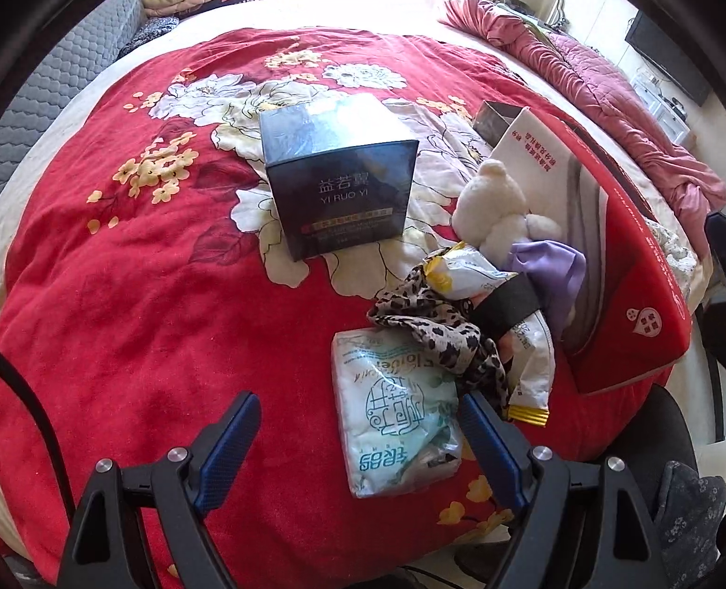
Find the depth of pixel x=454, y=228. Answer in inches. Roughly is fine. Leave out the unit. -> 7
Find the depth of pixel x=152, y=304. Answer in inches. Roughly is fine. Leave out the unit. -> 5
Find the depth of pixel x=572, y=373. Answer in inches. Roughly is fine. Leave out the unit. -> 6
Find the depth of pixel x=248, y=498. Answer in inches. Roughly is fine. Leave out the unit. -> 4
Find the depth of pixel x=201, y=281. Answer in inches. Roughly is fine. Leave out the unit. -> 6
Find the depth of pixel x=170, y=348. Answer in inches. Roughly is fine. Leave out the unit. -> 5
